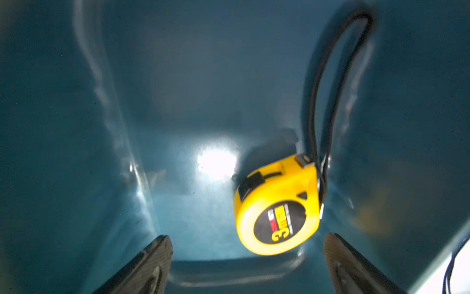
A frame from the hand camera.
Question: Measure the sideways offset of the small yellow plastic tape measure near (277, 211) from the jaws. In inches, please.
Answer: Right by 0.9 in.

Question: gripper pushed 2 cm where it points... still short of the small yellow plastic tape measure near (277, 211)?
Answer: Nope.

